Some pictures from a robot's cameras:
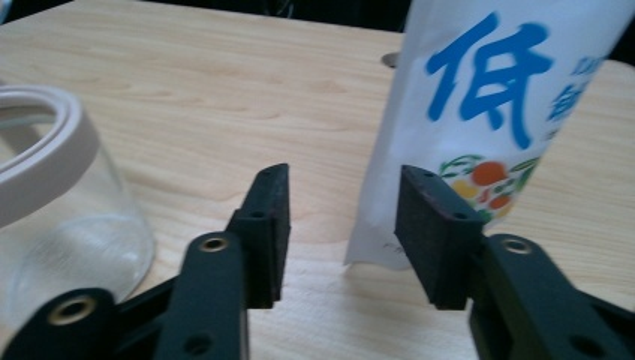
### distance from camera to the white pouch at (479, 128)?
12.2 cm.

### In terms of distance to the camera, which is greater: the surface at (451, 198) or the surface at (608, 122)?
The surface at (608, 122).

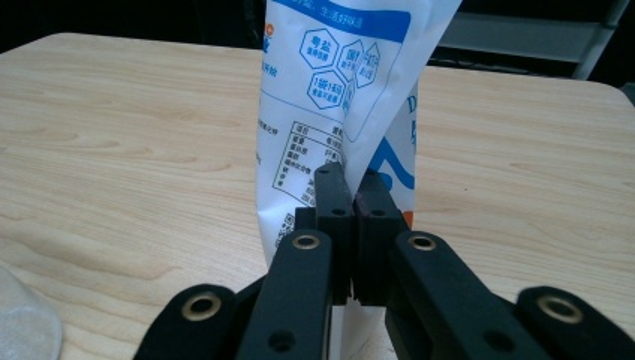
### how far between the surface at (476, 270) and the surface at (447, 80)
24.7 cm.

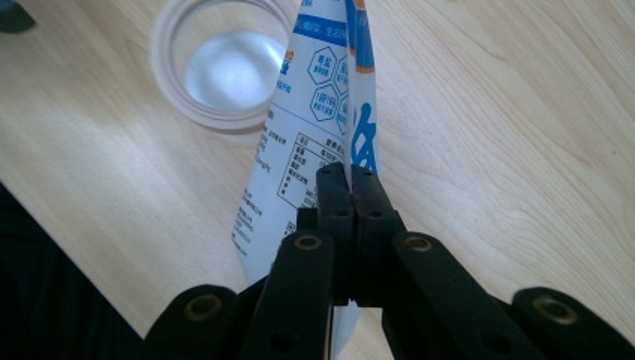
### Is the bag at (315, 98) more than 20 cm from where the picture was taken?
No.

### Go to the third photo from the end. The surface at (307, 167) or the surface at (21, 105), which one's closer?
The surface at (21, 105).

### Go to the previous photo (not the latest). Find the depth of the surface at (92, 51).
47.4 cm.

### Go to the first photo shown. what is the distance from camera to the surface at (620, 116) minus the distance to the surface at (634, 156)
4.1 cm.

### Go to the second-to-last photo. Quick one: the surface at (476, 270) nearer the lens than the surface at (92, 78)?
Yes.

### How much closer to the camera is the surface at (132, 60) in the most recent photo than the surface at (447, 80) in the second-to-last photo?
11.9 cm.

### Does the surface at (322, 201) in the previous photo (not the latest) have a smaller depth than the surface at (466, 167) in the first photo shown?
Yes.

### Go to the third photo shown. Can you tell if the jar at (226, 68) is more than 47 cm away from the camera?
No.

